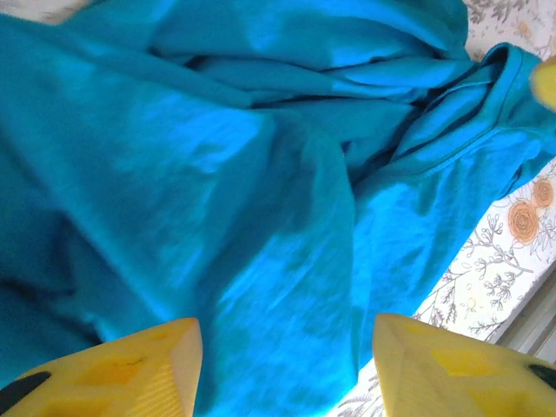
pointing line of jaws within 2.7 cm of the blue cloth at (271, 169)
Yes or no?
yes

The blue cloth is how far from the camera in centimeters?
17.7

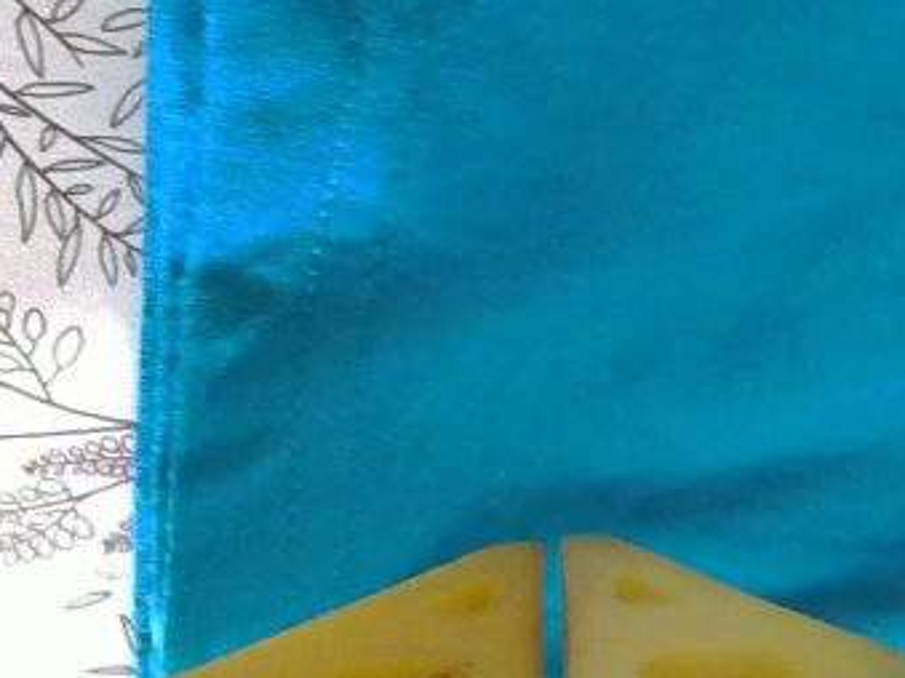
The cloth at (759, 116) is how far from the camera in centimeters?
12.1

